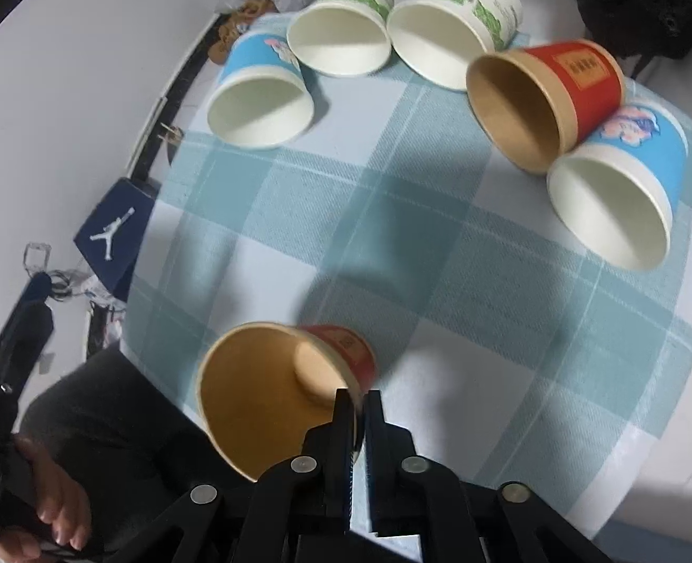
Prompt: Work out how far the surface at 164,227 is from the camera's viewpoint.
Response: Along the camera's viewing axis, the surface at 164,227 is 0.261 m out.

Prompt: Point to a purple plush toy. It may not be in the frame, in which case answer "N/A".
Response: N/A

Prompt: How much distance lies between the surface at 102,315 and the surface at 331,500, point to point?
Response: Going straight from the surface at 102,315 to the surface at 331,500 covers 1.246 m.

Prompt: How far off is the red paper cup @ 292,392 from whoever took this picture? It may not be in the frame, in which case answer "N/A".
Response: From where the picture was taken, the red paper cup @ 292,392 is about 0.164 m away.

